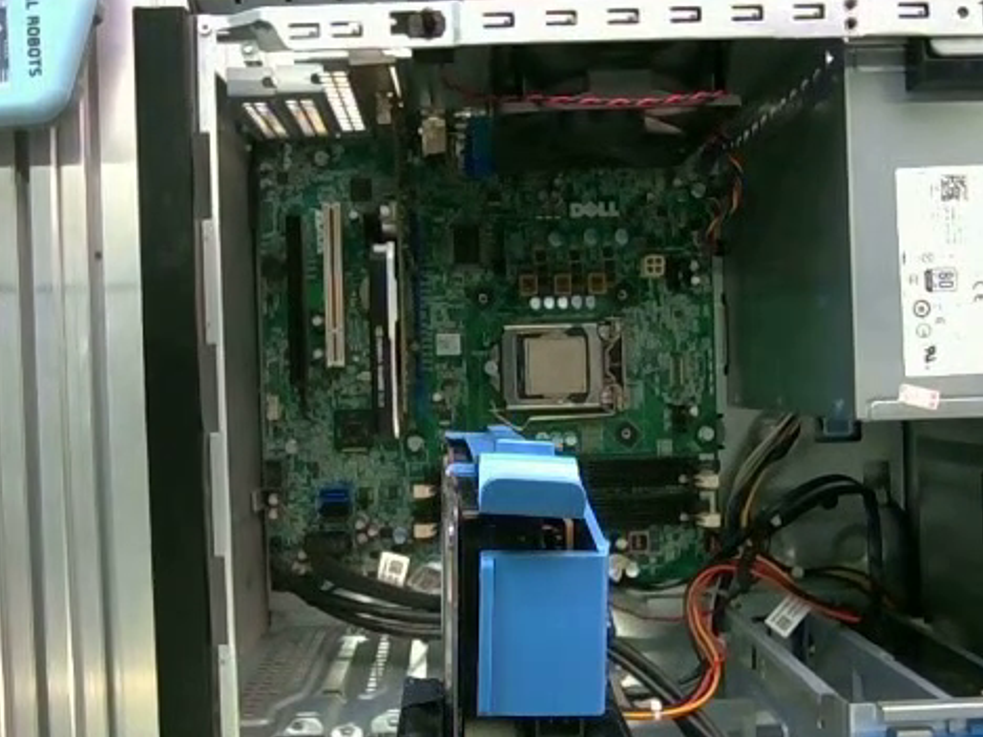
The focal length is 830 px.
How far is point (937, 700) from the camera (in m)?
0.305
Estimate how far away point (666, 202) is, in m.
0.446
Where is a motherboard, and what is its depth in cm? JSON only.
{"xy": [442, 297], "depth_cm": 44.4}
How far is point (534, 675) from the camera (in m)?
0.121
